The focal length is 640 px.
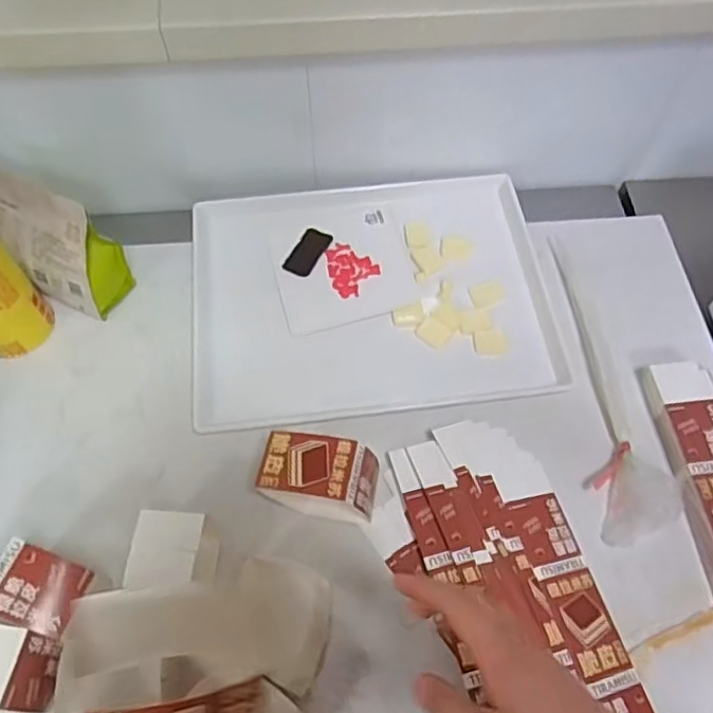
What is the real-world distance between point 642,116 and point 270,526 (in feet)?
2.285

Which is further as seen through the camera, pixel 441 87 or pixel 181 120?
pixel 441 87

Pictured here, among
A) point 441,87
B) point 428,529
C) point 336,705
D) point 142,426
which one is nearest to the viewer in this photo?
point 336,705

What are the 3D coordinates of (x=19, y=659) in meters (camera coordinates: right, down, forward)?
(-0.276, 0.248, 0.521)

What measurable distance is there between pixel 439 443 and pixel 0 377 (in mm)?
509

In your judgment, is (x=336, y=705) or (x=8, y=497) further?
(x=8, y=497)

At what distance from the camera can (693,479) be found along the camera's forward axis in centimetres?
64.1

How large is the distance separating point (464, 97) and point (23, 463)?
29.55 inches

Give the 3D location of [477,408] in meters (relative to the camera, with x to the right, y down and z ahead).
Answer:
(0.135, 0.058, 0.708)

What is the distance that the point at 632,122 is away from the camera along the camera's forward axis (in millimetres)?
848

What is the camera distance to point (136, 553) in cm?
56.0

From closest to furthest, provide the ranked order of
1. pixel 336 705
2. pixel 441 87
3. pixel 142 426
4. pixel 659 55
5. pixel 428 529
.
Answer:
pixel 336 705, pixel 428 529, pixel 142 426, pixel 659 55, pixel 441 87

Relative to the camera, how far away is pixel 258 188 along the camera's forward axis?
2.972 feet

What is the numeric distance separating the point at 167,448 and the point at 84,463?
89 mm

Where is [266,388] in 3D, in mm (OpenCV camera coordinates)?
(-103, 37, 726)

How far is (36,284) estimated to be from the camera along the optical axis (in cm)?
74.4

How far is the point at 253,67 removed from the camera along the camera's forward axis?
0.804m

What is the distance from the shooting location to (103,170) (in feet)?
2.685

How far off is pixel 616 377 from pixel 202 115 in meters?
0.604

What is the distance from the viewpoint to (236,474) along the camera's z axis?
0.678 meters

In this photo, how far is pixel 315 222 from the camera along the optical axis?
83.2 centimetres

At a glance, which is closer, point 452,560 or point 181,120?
point 452,560

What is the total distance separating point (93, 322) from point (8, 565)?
0.315 m
